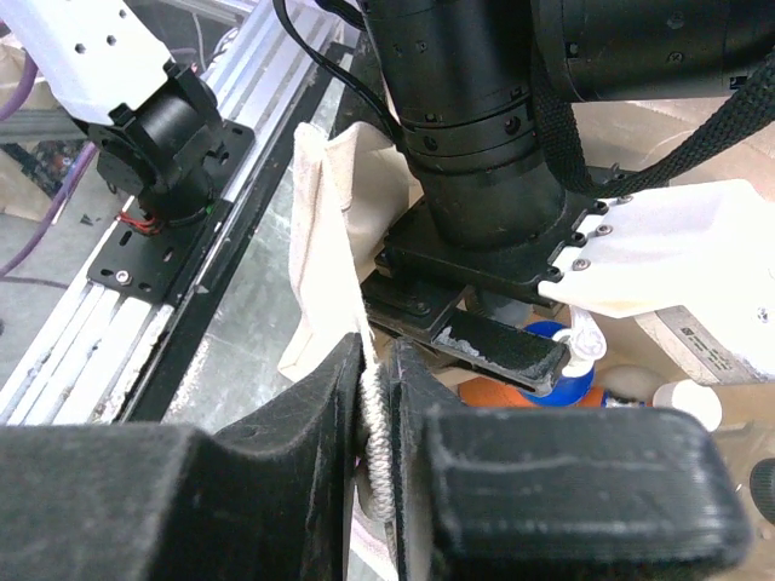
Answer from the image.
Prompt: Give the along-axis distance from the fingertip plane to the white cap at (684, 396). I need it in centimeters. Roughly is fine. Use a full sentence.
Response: The approach-axis offset between the TCP and the white cap at (684, 396) is 4 cm.

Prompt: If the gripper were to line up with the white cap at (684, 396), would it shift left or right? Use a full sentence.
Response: In this image, the white cap at (684, 396) sits on the gripper's right.

